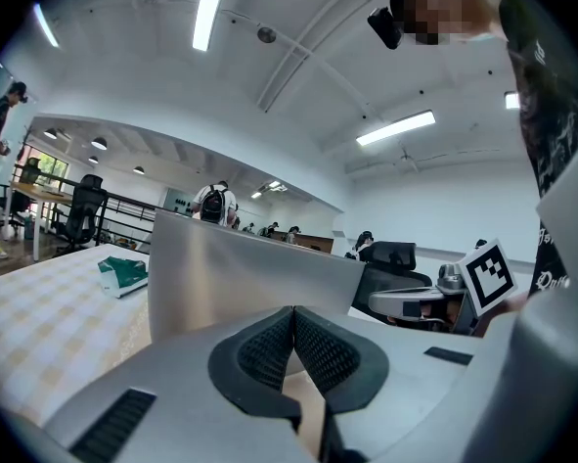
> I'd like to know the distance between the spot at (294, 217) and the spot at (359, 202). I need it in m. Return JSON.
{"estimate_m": 2.84}
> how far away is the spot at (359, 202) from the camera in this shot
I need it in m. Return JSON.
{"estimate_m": 4.03}
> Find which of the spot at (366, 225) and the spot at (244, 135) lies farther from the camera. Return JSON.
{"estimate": "spot at (366, 225)"}
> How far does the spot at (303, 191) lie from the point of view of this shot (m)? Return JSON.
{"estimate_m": 3.55}
